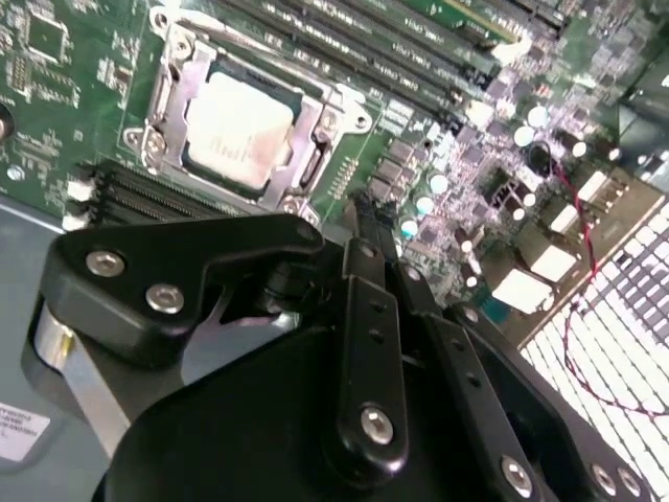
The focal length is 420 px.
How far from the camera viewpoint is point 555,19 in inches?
6.09

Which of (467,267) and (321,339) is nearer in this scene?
(321,339)

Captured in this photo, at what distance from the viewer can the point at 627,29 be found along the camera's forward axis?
0.163 metres

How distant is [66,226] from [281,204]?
107mm

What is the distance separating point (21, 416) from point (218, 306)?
10.6 centimetres

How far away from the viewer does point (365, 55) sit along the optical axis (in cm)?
17.2

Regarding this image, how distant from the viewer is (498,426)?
0.073 metres

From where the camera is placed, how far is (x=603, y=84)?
0.173 meters

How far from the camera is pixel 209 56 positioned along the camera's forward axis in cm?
17.2

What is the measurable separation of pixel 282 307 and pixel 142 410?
0.161ft

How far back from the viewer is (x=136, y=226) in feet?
0.272

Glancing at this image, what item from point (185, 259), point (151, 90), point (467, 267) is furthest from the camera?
point (467, 267)

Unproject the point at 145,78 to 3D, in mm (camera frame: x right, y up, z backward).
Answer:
(-84, 76, -184)

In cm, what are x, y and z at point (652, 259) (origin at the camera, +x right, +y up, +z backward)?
(12.3, -0.4, -15.8)

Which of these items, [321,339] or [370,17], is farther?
[370,17]

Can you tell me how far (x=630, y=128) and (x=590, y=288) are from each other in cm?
7.1

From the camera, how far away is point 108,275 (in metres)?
0.069

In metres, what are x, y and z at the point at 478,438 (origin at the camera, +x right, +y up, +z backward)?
(0.024, -0.031, -0.068)

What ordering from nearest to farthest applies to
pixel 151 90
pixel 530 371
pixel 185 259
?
pixel 185 259
pixel 530 371
pixel 151 90

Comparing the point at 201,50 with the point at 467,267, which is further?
the point at 467,267

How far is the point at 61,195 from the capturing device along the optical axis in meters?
0.217

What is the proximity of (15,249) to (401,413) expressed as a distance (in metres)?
0.211

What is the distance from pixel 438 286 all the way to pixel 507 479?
170 mm
